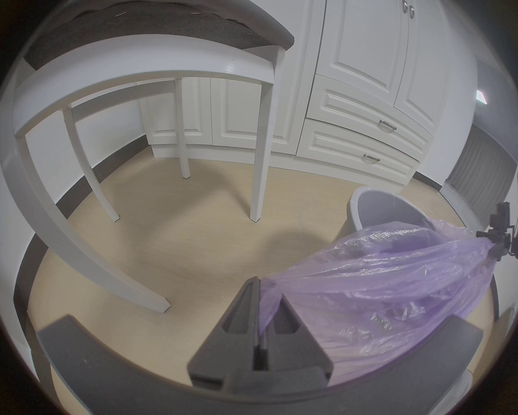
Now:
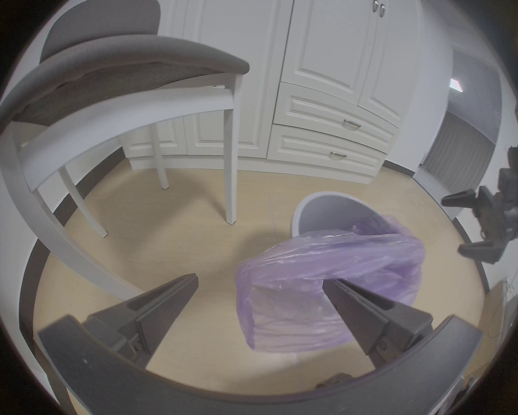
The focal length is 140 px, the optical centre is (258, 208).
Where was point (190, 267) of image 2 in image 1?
[204, 264]
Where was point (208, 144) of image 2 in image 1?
[235, 136]
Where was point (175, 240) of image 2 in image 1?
[191, 232]
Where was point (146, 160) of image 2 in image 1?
[169, 148]
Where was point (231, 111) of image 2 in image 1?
[271, 86]
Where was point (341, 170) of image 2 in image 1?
[372, 175]
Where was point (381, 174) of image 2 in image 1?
[410, 184]
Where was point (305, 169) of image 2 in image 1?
[335, 170]
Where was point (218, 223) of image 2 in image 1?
[240, 219]
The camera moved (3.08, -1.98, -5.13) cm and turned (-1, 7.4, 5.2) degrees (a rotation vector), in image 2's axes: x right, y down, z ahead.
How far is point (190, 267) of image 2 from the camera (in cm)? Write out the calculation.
In image 1: (204, 264)
Lens distortion: too large to triangulate
Estimated depth ≈ 34.5 cm
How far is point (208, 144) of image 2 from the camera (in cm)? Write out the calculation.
In image 1: (235, 136)
Lens distortion: too large to triangulate
Estimated depth ≈ 61.3 cm
